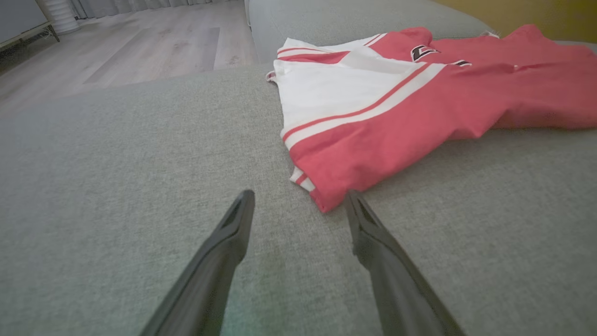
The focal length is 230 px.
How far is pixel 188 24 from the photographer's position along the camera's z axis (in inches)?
77.39

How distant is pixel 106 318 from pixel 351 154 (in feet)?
0.443

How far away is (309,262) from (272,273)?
1.7 centimetres

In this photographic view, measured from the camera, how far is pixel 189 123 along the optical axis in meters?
0.180

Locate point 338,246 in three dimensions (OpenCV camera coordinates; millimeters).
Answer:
(19, 32, 106)

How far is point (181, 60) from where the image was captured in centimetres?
135.4

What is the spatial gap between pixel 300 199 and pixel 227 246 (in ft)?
0.185

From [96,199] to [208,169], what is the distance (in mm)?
67

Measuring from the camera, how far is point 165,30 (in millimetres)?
1876

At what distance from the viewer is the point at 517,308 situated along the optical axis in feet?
0.288

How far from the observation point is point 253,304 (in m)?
0.092

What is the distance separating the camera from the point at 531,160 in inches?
5.41

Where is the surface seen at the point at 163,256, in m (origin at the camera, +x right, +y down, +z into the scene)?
(-0.064, 0.037, 0.105)

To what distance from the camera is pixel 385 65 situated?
19.6 cm

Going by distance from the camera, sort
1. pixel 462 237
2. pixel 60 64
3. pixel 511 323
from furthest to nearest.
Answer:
pixel 60 64
pixel 462 237
pixel 511 323

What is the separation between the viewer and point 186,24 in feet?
6.614

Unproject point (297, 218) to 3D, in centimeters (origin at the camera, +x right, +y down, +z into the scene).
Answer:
(-0.1, 2.1, 11.7)

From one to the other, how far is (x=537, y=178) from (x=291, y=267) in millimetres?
152

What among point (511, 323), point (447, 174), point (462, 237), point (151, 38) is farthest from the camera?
point (151, 38)

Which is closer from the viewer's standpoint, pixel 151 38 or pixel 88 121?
pixel 88 121

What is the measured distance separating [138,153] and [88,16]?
3863 millimetres

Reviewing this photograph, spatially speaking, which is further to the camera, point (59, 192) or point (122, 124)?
point (122, 124)

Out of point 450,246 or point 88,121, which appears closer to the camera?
point 450,246
